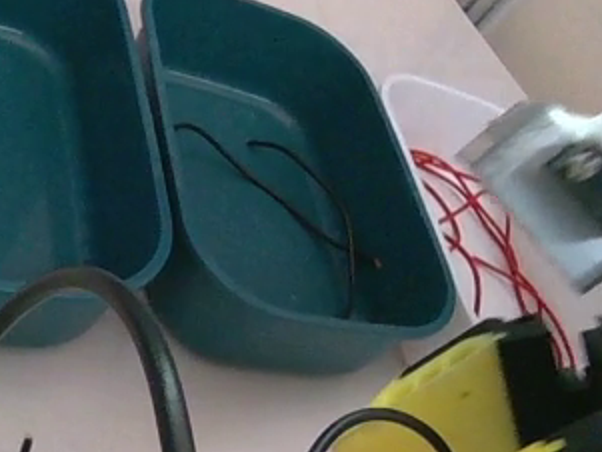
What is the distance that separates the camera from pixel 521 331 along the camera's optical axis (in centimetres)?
24.7

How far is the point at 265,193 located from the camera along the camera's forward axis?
49.9 centimetres

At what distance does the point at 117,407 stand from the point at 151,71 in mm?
174

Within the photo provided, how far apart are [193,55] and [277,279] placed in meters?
0.164

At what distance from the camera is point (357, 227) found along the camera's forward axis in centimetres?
49.7

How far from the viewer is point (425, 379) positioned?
253 mm

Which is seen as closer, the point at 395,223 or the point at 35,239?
the point at 35,239

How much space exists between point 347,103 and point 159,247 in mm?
241

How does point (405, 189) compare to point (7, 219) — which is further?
point (405, 189)

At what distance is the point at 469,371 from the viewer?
0.245 metres

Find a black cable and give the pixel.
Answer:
(169, 393)

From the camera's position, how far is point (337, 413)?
42.0 cm

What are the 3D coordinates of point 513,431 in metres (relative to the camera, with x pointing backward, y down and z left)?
(-0.246, 0.063, -0.064)

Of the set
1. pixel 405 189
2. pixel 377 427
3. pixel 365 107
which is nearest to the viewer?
pixel 377 427

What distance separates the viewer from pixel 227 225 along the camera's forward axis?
18.12 inches

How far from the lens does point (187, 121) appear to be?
0.500m

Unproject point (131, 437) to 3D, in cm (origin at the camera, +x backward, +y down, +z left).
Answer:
(-33.9, 9.4, 7.5)

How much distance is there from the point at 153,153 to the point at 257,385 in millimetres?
129
